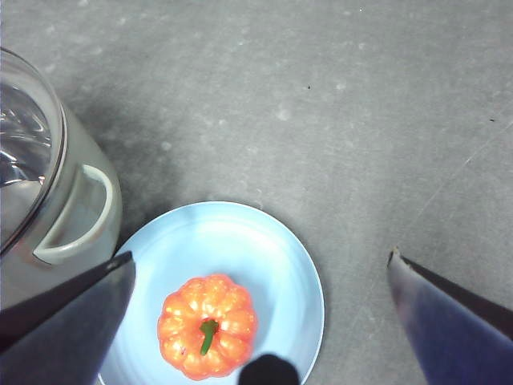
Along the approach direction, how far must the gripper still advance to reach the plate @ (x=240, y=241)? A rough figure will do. 20 cm
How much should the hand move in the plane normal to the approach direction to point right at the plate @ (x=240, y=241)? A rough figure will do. 2 cm to the left; 10 cm down
